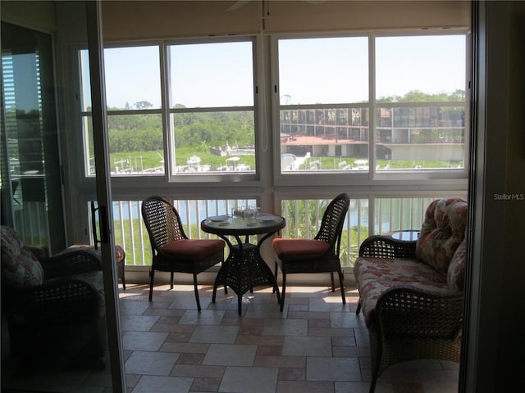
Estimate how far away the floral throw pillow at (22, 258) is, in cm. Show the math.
Edge pixels: (10, 227), (11, 285)
Actual size: about 25.1 cm
Size in pixels = sqrt((11 - 10)^2 + (285 - 227)^2) = 58 px
Focal length: about 460 px
Depth = focal length * actual size / size in pixels = 460 * 25.1 / 58 = 199.1 cm
